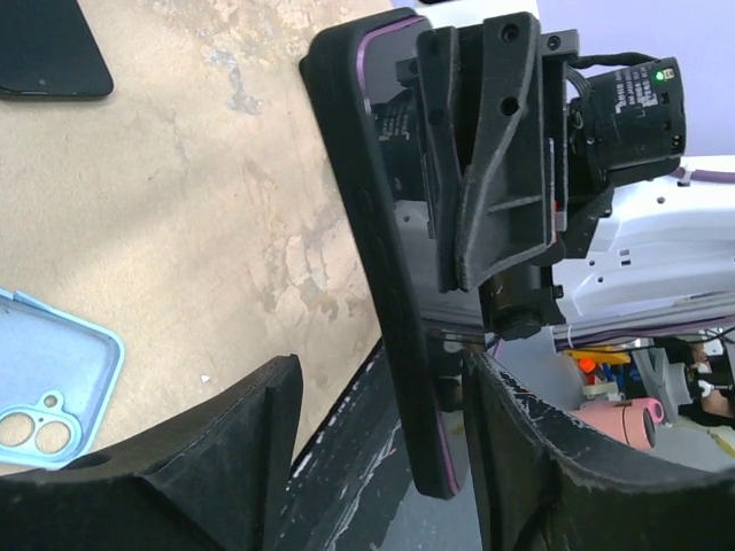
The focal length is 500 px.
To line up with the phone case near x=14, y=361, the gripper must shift left.
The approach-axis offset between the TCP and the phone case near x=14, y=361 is 0.054 m.
